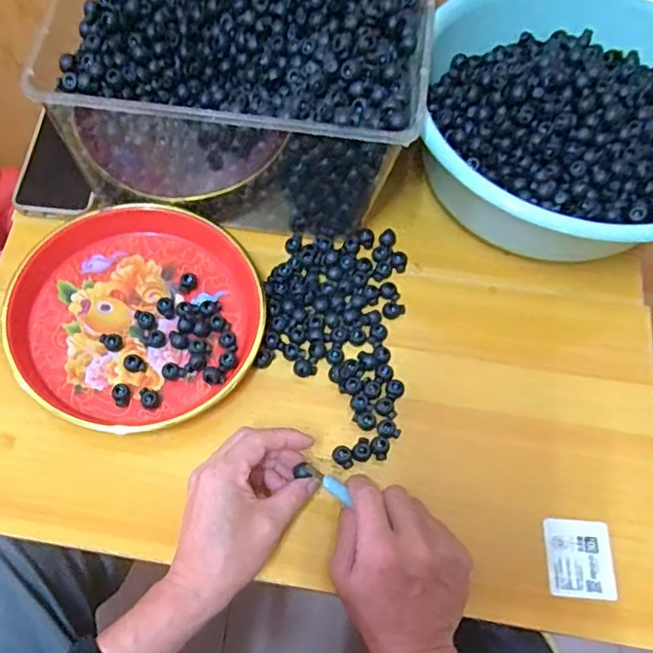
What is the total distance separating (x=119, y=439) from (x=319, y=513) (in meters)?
0.173

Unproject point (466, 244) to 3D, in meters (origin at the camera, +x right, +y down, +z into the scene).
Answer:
(0.122, -0.067, 0.583)

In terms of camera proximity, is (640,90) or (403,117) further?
(640,90)

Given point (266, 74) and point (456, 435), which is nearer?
point (456, 435)

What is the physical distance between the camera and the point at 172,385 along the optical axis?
47.5cm

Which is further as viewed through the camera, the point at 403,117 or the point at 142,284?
the point at 142,284

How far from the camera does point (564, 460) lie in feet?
1.608

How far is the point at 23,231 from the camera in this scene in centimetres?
51.5

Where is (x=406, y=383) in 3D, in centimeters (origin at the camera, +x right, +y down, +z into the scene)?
(6.4, 5.3, 50.5)

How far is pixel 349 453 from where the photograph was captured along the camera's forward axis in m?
0.464

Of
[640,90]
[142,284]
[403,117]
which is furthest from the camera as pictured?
[640,90]

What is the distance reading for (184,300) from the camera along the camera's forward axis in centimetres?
51.0

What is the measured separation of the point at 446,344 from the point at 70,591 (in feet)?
1.442

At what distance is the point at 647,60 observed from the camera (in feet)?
2.038

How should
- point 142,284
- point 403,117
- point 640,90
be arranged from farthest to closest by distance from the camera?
point 640,90 > point 142,284 > point 403,117

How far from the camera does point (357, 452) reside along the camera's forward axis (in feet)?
1.528

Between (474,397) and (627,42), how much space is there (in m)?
0.354

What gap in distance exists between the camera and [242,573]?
0.368 meters

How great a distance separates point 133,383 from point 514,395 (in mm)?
320

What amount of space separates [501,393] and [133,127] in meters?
0.366

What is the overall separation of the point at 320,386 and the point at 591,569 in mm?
249

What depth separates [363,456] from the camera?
467mm

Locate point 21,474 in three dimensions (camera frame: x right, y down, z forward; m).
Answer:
(-0.245, 0.118, 0.422)
